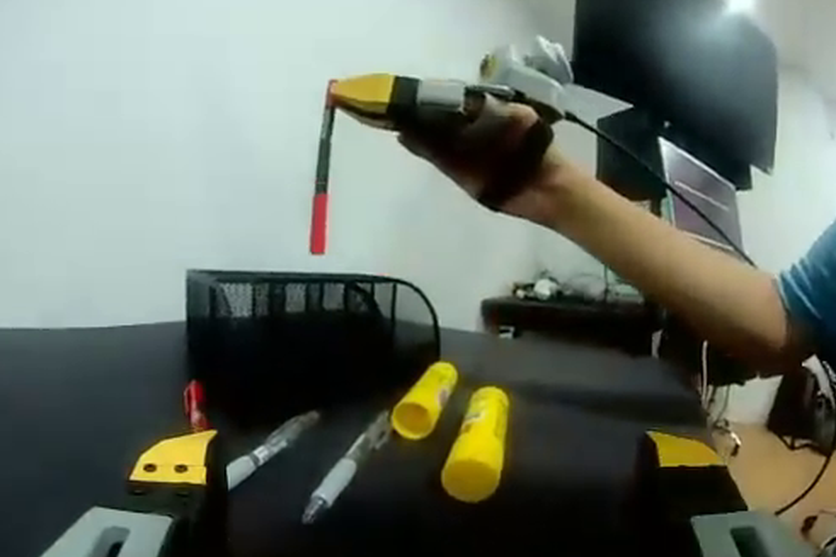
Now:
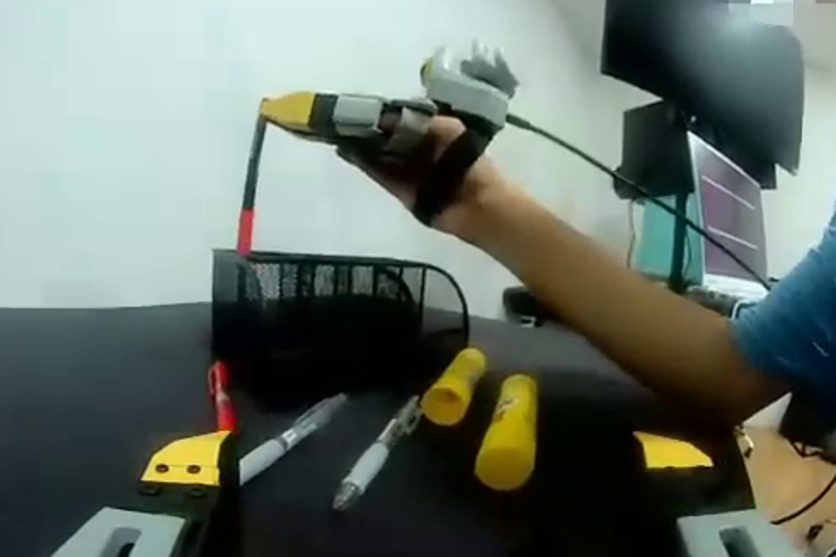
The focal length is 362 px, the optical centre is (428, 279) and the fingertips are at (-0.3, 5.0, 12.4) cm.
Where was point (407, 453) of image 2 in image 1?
[377, 467]
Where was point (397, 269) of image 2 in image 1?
[368, 285]
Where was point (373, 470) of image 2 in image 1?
[341, 485]
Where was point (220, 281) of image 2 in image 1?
[193, 301]
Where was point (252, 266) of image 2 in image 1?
[224, 286]
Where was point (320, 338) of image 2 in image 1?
[292, 355]
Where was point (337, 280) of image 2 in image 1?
[309, 297]
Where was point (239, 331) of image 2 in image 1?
[212, 349]
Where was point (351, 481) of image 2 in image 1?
[319, 495]
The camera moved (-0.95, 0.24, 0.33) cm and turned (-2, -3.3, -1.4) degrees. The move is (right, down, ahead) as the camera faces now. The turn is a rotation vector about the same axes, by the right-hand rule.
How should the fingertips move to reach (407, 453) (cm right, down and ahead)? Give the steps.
In image 1: (377, 467)
Lens distortion: too large to triangulate
Depth: about 18.8 cm
Right of the camera: about -1.2 cm
Down from the camera: about 9.9 cm
Offset = (right, down, depth) - fingertips = (-1.2, 9.9, 18.8) - (-0.3, 5.0, 12.4) = (-0.9, 4.9, 6.4) cm
Would the fingertips close on that exact spot? no
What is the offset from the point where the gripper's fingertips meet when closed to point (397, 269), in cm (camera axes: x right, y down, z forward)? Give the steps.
In image 1: (368, 285)
Lens distortion: small
Corrected for the turn = (368, 285) rotated by (2, 3.3, 1.4) degrees = (389, 271)
Disparity in x = 389 - 397 = -8 px, too small to triangulate
Depth: about 37.8 cm
Right of the camera = (x - centre x) * depth / focal length = (397 - 428) * 37.8 / 362 = -3.2 cm
Down from the camera = (y - centre y) * depth / focal length = (269 - 279) * 37.8 / 362 = -1.0 cm
Offset = (right, down, depth) - fingertips = (-3.2, -1.0, 37.8) - (-0.3, 5.0, 12.4) = (-2.9, -6.0, 25.4) cm
Would the fingertips close on that exact spot? no
